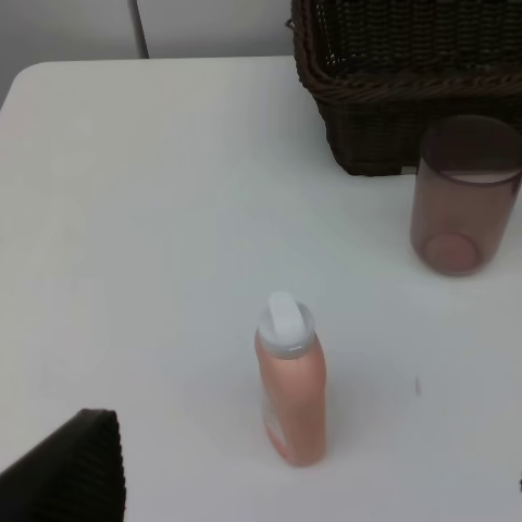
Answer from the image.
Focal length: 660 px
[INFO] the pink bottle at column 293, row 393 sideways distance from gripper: 0.9 centimetres to the left
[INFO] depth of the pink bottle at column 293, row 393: 32.1 centimetres
